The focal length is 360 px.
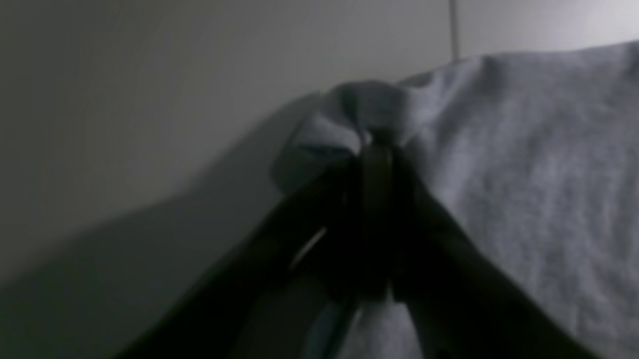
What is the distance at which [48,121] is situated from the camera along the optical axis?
10.7 cm

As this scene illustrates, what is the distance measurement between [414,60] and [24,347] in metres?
0.144

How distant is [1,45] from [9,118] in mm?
19

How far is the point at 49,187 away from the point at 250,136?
0.054 meters

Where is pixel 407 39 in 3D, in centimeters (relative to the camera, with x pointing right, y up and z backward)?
(2.9, 4.7, -11.9)

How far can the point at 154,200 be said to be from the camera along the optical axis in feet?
0.370

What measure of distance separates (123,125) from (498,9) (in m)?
0.126

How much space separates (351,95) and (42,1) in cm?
8.4

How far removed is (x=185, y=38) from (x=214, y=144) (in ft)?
0.100

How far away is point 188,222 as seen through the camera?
0.114 m

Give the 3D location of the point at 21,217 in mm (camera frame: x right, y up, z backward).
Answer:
(-79, -11, -109)

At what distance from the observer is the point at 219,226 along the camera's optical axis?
116mm

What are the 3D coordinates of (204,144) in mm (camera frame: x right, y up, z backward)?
(-33, 10, -113)

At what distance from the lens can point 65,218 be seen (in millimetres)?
110

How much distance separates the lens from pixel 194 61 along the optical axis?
111 mm

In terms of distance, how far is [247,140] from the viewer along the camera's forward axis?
115mm

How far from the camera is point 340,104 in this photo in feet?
0.382

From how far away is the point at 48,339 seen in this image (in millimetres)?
113
